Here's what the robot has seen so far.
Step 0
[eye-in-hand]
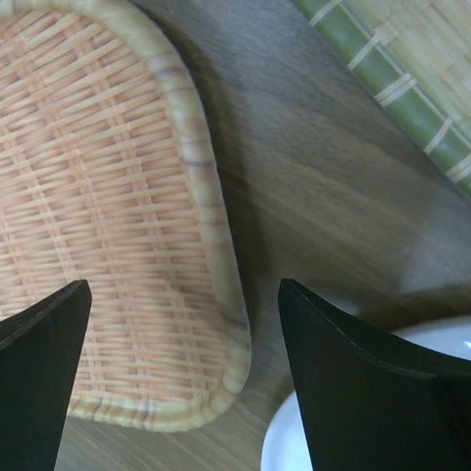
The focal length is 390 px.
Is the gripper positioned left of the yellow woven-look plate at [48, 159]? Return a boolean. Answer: False
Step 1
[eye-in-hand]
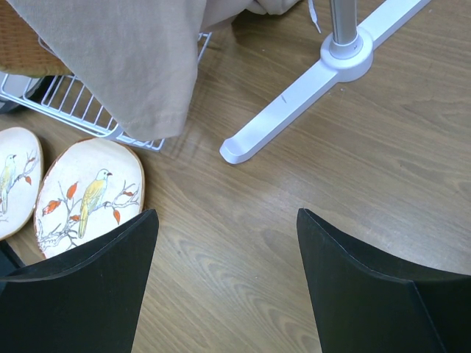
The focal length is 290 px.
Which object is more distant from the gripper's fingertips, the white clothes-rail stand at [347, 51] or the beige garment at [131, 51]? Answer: The white clothes-rail stand.
